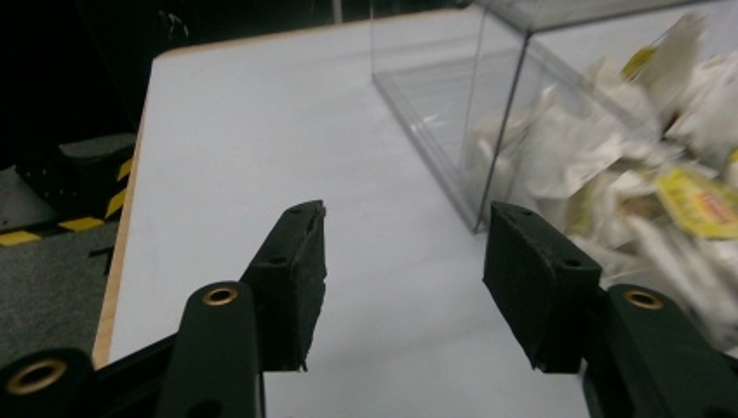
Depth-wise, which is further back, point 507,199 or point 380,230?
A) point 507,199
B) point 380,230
B)
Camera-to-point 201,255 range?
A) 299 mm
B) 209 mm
B)
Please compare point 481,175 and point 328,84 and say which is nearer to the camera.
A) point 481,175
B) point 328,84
A)
